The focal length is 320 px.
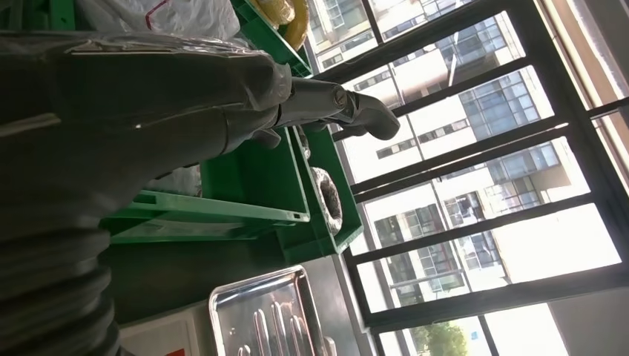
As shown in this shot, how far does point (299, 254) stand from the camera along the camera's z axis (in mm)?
660

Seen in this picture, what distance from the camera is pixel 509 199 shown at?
9.601 feet

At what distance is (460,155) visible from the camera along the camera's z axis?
10.474ft

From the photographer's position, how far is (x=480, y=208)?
3.08 metres

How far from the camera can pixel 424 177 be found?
3.42 meters

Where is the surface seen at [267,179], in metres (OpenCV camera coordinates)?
(-0.092, -0.004, 0.599)

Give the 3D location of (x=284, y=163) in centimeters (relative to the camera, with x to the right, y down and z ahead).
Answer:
(-5.9, -3.2, 59.4)

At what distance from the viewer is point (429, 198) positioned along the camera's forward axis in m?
3.38

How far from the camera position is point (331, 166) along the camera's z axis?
36.71 inches

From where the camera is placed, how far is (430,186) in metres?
3.38

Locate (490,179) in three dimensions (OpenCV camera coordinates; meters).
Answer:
(1.666, -0.011, 3.039)

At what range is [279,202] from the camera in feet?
1.91
